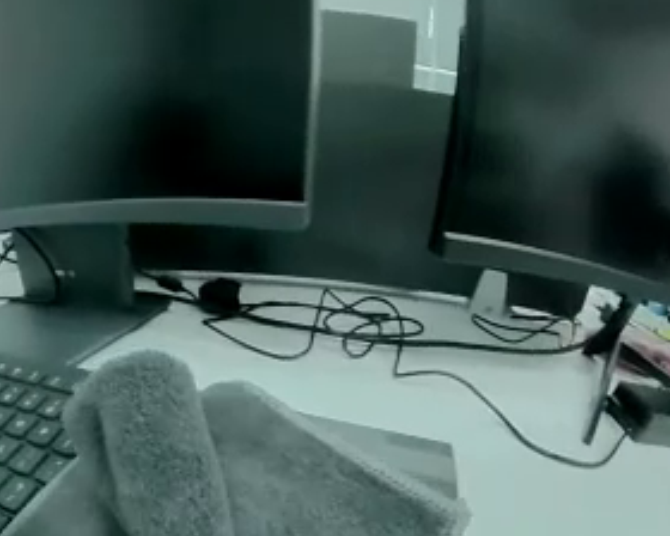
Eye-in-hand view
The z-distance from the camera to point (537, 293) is 0.521 metres.
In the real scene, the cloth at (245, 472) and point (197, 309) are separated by 0.311 metres, point to point.
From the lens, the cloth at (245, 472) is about 0.090 metres away.
